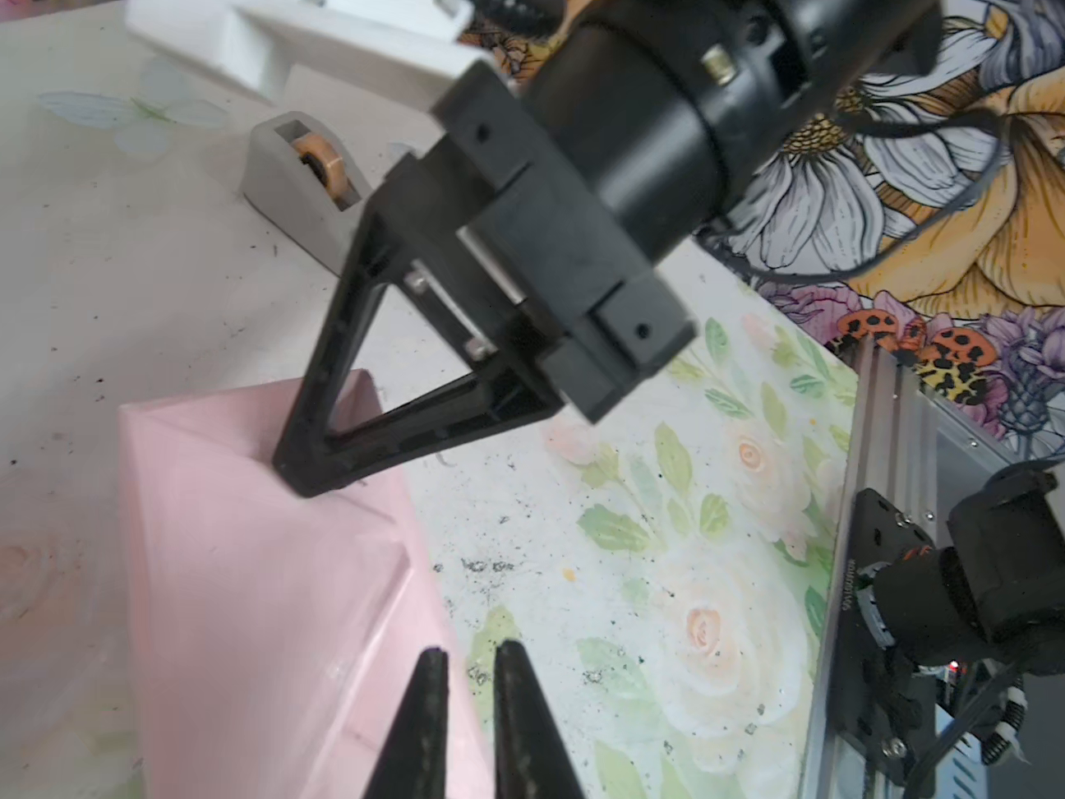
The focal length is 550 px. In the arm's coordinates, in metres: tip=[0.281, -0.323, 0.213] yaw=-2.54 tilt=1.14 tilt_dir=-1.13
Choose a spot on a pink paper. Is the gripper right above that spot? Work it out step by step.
Pink paper: pixel (283, 593)
Going straight down, the gripper lands at: (319, 766)
Error right in the image: about -0.032 m
Error up in the image: about 0.027 m
Image right, in the arm's axes = (cos(yaw), sin(yaw)) = (cos(-2.54), sin(-2.54)) = (-0.824, -0.566)
Image up, in the arm's axes = (-sin(yaw), cos(yaw)) = (0.566, -0.824)
Move = error right * image right + error up * image up = -0.032 * (-0.824, -0.566) + 0.027 * (0.566, -0.824) = (0.042, -0.004) m
Target = tip + move = (0.281, -0.323) + (0.042, -0.004) = (0.323, -0.327) m
Length of the move = sqrt(0.042^2 + (-0.004)^2) = 0.042 m
Lined up (within 0.02 m)? 0.042 >= 0.02, so no
